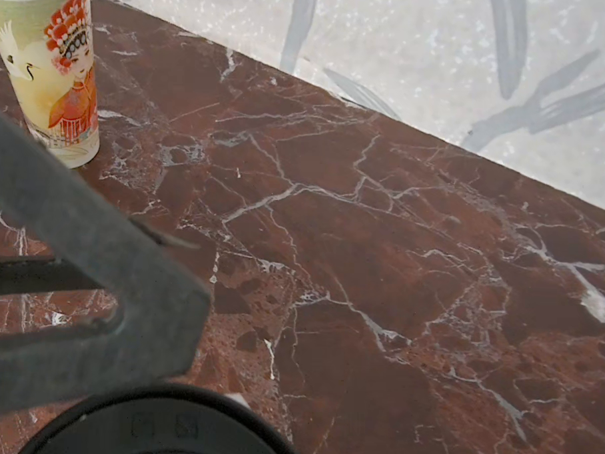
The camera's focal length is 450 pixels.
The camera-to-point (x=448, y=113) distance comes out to 20 inches.
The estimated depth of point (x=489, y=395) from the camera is 14 inches.
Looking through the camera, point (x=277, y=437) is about 4 inches away.
